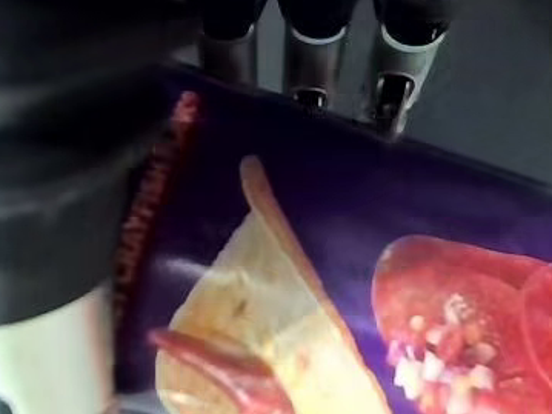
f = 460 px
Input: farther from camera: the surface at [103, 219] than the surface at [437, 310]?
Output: No.
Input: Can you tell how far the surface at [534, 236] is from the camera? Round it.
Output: Maybe 9 centimetres.
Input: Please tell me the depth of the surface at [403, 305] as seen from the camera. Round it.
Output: The surface at [403, 305] sits about 9 centimetres away.
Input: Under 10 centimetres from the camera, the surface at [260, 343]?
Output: Yes.
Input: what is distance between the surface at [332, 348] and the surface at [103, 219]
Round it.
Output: That's roughly 5 centimetres.
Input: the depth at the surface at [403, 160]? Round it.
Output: I'd estimate 9 centimetres.
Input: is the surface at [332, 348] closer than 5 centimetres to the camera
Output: No.
